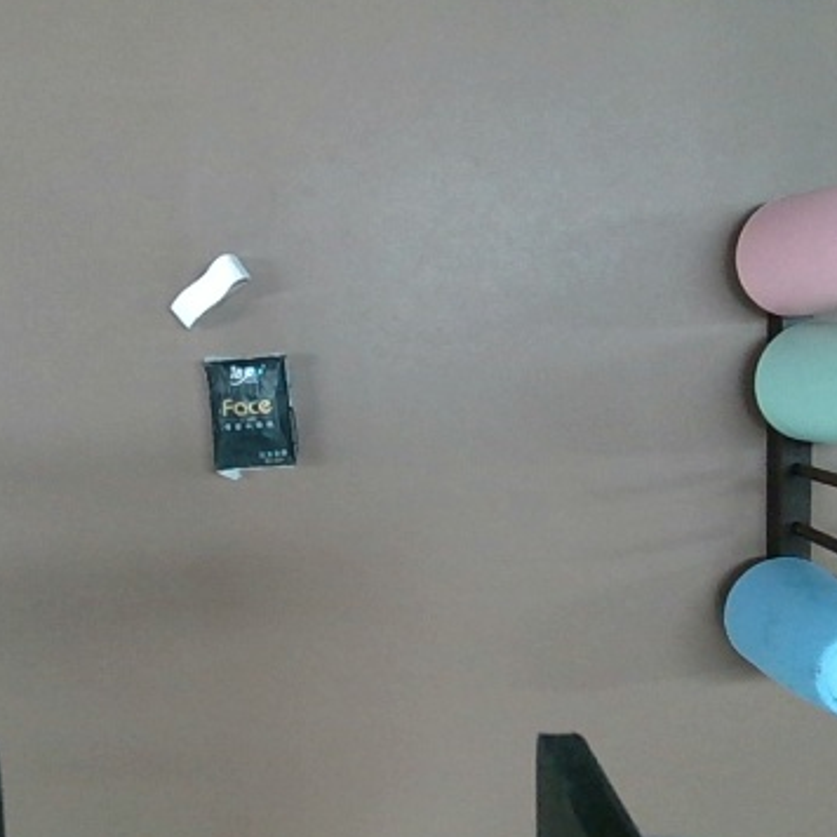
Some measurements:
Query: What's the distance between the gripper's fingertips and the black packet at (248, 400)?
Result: 433 mm
